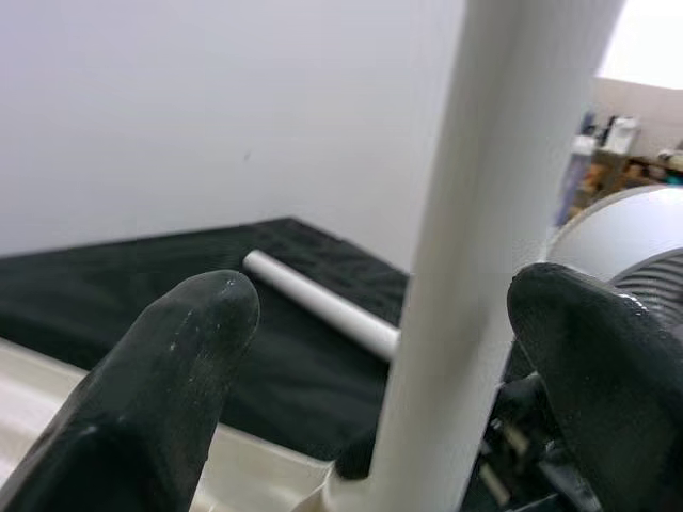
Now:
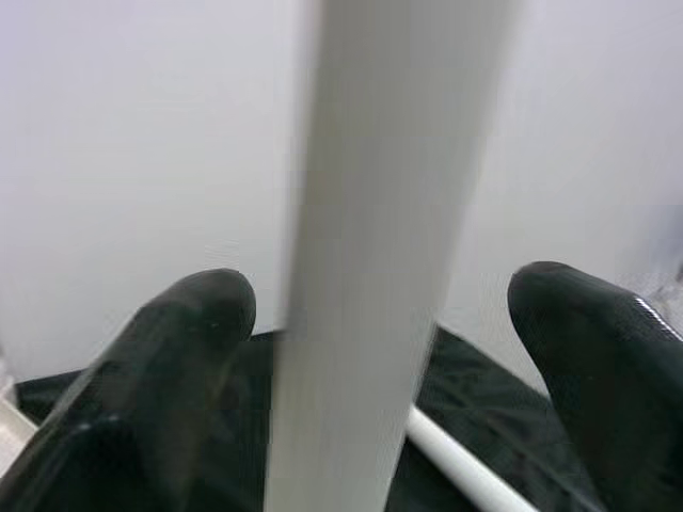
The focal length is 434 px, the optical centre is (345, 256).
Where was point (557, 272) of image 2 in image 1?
on the gripper
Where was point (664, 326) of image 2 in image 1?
on the gripper
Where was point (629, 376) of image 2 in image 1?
on the gripper
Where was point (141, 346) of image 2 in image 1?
on the gripper
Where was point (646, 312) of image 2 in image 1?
on the gripper
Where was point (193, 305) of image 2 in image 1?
on the gripper
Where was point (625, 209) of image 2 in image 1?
hidden
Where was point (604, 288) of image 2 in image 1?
on the gripper
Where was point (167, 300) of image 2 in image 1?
on the gripper
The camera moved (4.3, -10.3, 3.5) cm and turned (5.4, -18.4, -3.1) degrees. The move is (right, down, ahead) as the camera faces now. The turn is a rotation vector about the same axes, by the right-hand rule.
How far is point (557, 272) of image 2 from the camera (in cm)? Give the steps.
Match in image 1: it moves with the camera, so can't triangulate
Estimated depth ≈ 8.9 cm
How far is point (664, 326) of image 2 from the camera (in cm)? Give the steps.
Match in image 1: it moves with the camera, so can't triangulate
Estimated depth ≈ 6.4 cm
